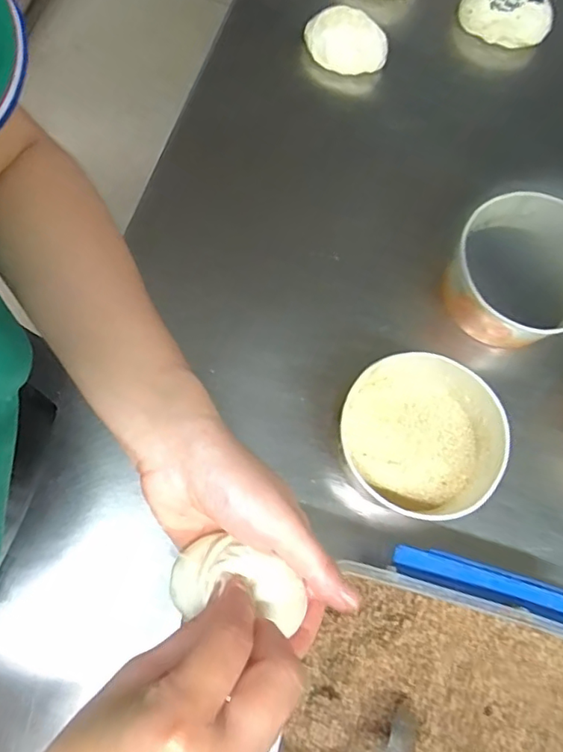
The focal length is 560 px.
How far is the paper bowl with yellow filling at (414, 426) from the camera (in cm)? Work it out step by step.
Edge pixels: (339, 436), (510, 436)
Actual size ≈ 14.5 cm
Apparent size = 510 - 339 = 171 px
Distance = focal length * actual size / apparent size = 560 * 14.5 / 171 = 47.5 cm
